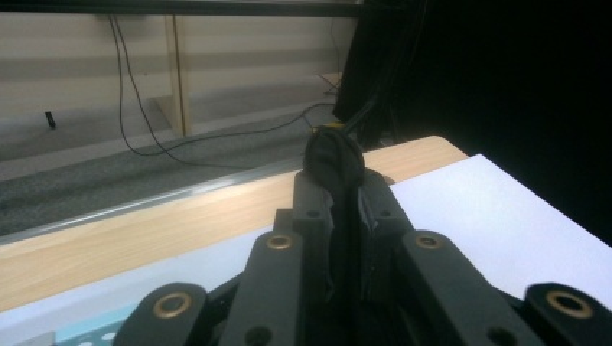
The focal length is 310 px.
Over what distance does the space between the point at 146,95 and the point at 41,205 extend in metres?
0.55

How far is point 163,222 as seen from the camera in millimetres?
406

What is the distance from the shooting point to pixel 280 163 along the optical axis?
1.53m

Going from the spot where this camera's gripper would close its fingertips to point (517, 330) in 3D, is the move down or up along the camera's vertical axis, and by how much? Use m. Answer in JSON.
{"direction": "down", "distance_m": 0.016}

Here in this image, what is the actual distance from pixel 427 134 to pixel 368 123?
0.32 m

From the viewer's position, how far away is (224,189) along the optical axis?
469 millimetres

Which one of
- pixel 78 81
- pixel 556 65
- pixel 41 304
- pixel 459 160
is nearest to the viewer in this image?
pixel 41 304

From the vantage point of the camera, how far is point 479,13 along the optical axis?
110.0 cm

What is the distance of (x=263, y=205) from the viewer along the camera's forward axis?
0.46 metres

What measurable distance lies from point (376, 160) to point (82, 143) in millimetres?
1371

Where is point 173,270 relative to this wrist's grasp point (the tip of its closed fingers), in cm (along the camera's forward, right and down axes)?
(22.6, -15.4, 9.8)

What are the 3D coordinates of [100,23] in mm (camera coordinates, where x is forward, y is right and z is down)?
(1043, -694, -503)

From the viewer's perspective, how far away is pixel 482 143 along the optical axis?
119.1 cm

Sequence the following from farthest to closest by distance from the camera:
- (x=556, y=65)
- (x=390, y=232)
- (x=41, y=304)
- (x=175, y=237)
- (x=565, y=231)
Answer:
(x=556, y=65), (x=565, y=231), (x=175, y=237), (x=41, y=304), (x=390, y=232)

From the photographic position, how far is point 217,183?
1354 millimetres

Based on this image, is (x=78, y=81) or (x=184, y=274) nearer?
(x=184, y=274)

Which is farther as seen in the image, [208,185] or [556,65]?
[208,185]

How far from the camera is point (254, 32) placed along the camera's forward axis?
1.40m

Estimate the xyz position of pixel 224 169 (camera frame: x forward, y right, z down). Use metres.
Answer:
(1.435, -0.377, -0.018)

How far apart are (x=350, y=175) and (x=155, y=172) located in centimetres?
140.0

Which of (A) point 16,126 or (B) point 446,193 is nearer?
(B) point 446,193

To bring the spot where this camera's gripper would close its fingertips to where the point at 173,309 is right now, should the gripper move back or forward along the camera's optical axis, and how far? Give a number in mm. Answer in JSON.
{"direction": "back", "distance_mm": 57}

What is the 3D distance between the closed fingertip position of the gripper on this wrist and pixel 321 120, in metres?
1.82

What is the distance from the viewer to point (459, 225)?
0.47 m

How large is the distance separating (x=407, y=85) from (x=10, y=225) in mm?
1639

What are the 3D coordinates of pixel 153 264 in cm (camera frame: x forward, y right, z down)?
(34.0, -16.7, 10.0)

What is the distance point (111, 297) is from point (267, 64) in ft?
4.62
